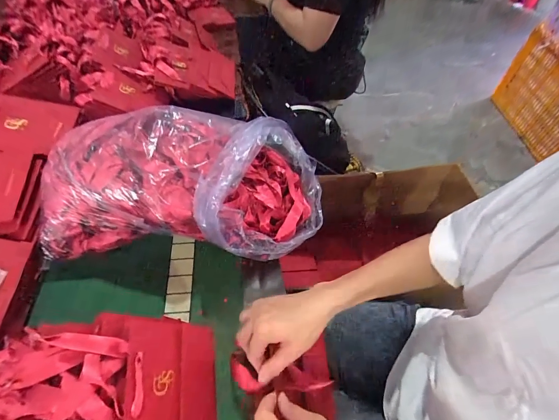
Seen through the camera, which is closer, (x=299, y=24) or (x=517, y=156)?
(x=299, y=24)

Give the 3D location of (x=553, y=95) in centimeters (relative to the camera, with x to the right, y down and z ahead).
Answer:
(127.7, -53.1, 142.3)

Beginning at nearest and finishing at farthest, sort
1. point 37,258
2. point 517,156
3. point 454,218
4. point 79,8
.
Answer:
1. point 454,218
2. point 37,258
3. point 79,8
4. point 517,156

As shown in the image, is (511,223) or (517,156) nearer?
(511,223)

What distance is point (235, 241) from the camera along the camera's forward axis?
0.47 meters

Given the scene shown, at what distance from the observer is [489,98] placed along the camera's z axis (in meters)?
1.80

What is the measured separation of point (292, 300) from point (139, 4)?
0.99m

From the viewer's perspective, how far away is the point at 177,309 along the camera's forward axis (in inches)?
19.22

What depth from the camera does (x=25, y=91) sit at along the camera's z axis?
63.1 centimetres

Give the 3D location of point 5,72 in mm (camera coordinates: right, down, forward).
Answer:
(-614, -307, 685)

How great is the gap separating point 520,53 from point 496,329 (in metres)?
1.90

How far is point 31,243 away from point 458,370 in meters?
0.61

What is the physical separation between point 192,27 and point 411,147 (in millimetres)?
1228

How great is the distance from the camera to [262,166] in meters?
0.53

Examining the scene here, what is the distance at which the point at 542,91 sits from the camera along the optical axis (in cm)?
145.1

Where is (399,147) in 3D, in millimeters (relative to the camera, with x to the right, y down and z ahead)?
(631, -326, 1606)

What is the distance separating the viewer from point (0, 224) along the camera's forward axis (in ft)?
1.47

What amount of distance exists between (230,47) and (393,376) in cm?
101.2

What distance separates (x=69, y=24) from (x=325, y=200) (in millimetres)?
925

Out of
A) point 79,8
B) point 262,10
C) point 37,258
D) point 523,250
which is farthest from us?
point 262,10

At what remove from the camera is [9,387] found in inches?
13.17

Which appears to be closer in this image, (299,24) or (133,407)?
(133,407)

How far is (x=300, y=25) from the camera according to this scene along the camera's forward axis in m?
1.01
